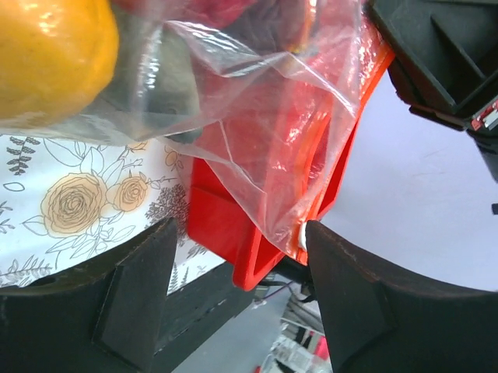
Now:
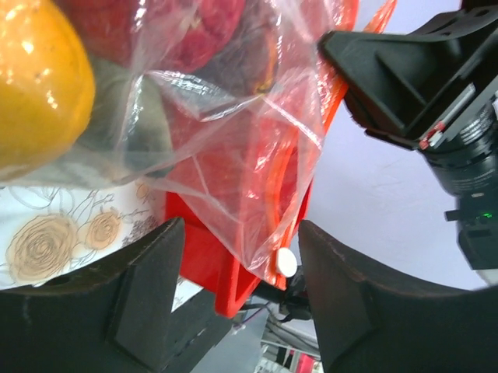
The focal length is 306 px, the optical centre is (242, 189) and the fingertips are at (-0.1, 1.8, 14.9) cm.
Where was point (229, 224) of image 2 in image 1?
[253, 194]
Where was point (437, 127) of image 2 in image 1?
[495, 106]
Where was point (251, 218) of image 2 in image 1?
[275, 188]
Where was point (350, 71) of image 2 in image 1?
[399, 37]
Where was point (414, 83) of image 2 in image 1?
[473, 53]
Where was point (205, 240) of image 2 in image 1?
[229, 211]
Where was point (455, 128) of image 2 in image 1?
out of view
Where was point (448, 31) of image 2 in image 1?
out of view
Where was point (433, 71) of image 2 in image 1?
[495, 42]
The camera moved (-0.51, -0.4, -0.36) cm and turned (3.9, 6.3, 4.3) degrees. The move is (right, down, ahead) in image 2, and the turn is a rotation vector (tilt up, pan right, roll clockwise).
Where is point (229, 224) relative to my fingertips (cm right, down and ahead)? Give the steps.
In image 1: (253, 194)
Lens distortion: small
With the camera's turn undone = (253, 194) rotated by (-3.9, -6.3, -4.3) degrees = (220, 215)
Shift in x = 220 - 229 = -9 px, too small to triangulate
Estimated depth ≈ 15.7 cm
Right of the camera = (x - centre x) * depth / focal length = (229 - 242) * 15.7 / 306 = -0.7 cm
Down from the camera = (y - centre y) * depth / focal length = (224 - 189) * 15.7 / 306 = 1.8 cm
From the fingertips = (right, down, depth) - fingertips = (-0.7, 1.8, 15.7) - (-0.1, 1.8, 14.9) = (-0.6, 0.0, 0.8) cm
Is that point where the fingertips would close? yes
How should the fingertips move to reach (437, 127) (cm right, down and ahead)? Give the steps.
In image 1: (495, 106)
Lens distortion: small
With the camera's turn undone = (495, 106) rotated by (-3.9, -6.3, -4.3) degrees = (434, 118)
Shift in y = 118 - 127 = -9 px, too small to triangulate
Estimated depth ≈ 19.2 cm
Right of the camera ≈ 12.4 cm
Down from the camera ≈ -3.9 cm
From the fingertips = (right, down, depth) - fingertips = (12.4, -3.9, 19.2) - (-0.1, 1.8, 14.9) = (12.5, -5.7, 4.3) cm
Is that point where the fingertips would close? no
